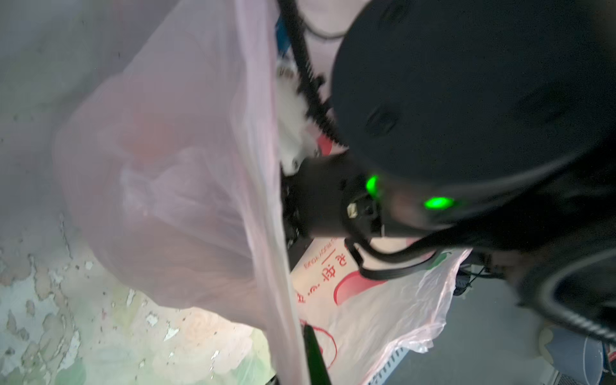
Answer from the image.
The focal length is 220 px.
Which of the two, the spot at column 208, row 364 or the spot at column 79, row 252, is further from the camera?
the spot at column 208, row 364
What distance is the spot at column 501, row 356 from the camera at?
48.4 cm
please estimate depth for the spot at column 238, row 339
26.4 cm
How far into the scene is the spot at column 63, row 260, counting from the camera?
20.3 cm
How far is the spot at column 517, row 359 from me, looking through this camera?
50.9 cm
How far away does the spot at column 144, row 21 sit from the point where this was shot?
23.7 cm
